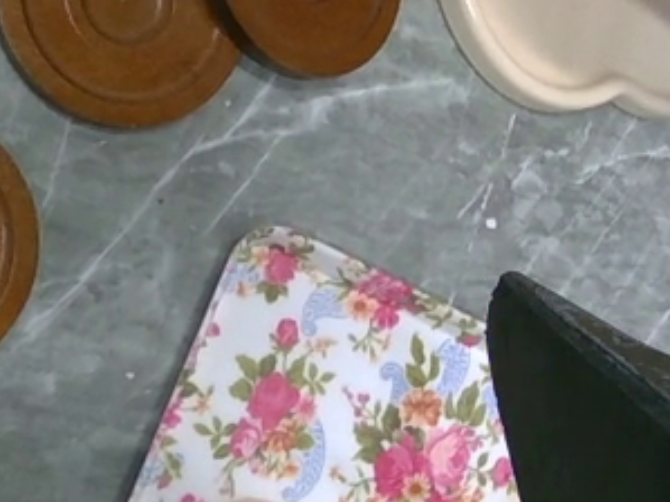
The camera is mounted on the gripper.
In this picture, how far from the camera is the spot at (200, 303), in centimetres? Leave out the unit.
38.8
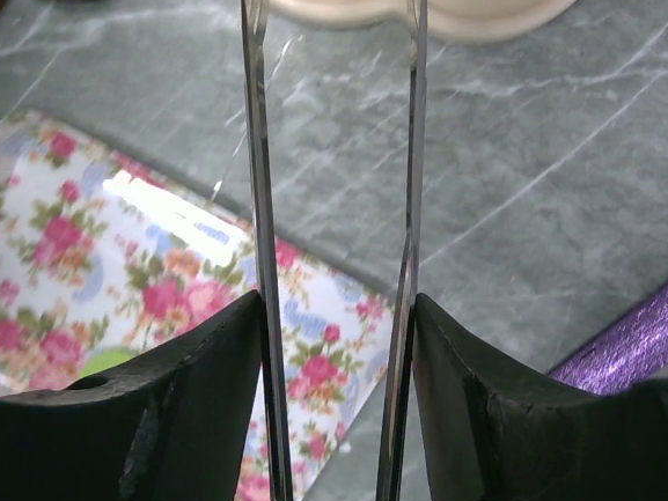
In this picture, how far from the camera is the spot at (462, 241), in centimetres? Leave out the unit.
31.2
